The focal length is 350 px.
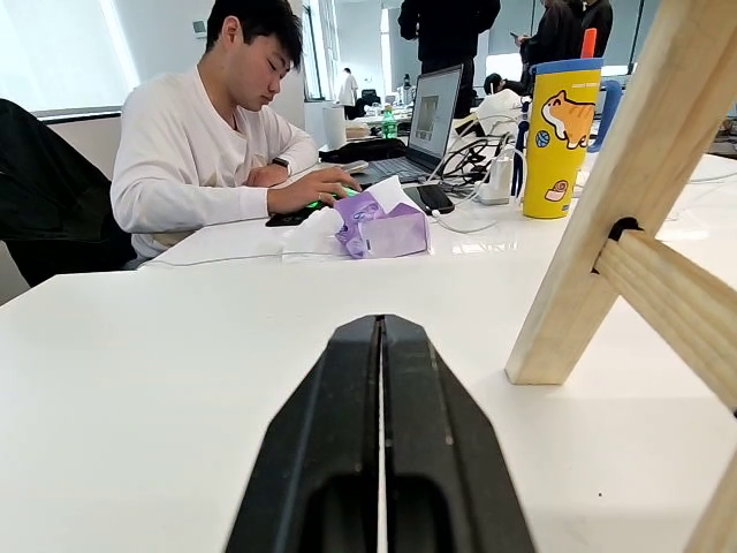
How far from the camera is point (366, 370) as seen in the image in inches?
2.80

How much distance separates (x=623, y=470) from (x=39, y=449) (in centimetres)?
35.1

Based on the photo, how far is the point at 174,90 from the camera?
0.739m

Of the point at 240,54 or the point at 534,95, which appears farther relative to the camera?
the point at 240,54

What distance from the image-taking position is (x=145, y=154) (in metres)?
0.675

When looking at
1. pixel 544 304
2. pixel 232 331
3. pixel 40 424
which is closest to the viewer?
pixel 544 304

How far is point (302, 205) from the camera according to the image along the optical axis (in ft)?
2.302

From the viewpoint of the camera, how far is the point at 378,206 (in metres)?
0.464

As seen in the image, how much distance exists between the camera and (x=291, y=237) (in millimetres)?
495

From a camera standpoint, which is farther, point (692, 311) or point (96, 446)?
point (96, 446)

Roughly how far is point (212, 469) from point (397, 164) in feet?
3.262

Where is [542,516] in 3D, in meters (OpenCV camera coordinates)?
(0.079, 0.102, 0.165)

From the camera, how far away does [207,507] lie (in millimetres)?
184

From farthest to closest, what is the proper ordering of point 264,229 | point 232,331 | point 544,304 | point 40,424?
point 264,229 → point 232,331 → point 40,424 → point 544,304

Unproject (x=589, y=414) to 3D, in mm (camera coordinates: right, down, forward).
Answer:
(130, 69, 214)

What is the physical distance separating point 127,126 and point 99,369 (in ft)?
2.091

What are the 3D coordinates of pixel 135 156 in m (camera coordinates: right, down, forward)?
(-0.463, -0.279, 0.672)

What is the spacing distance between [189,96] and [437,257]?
0.687m

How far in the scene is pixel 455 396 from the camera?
0.066 m

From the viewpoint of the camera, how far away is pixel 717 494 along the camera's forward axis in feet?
0.275

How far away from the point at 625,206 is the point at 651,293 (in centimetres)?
4.4

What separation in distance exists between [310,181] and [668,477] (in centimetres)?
69.0

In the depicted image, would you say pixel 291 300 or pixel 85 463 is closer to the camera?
pixel 85 463
